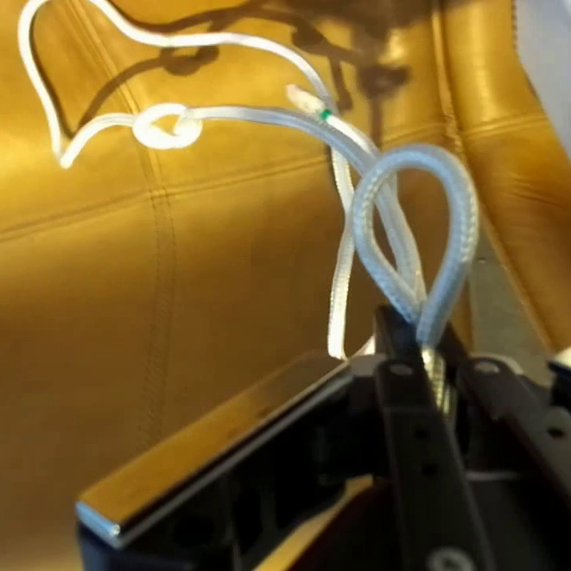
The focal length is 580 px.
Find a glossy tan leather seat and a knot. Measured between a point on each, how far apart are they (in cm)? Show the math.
Glossy tan leather seat: pixel (114, 280), depth ≈ 40.2 cm
Knot: pixel (153, 137), depth ≈ 39.7 cm
Gap across the image ≈ 10.1 cm
Depth gap = 40.2 − 39.7 = 0.5 cm
Straight-line distance = √(gap across the image² + depth gap²) = √(10.1² + 0.5²) = 10.1 cm
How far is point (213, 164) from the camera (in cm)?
40.6
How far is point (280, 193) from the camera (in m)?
0.398
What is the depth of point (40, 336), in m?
0.388
